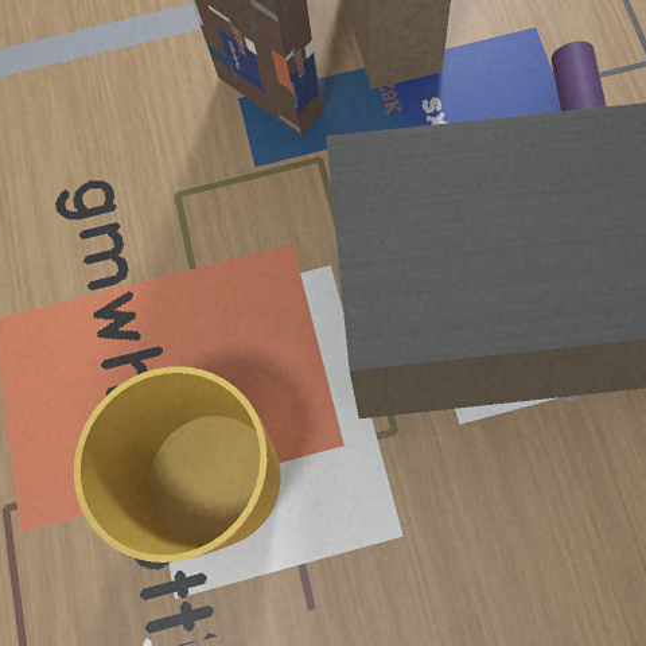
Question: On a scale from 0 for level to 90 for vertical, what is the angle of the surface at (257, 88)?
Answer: 90°

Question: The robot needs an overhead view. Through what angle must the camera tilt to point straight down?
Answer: 17°

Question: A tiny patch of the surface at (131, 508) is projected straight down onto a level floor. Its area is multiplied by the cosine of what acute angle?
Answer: 86°

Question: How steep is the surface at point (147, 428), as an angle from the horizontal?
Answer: 86°

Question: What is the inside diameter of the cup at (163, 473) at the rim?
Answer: 0.054 metres

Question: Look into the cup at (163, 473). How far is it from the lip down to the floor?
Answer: 0.058 metres

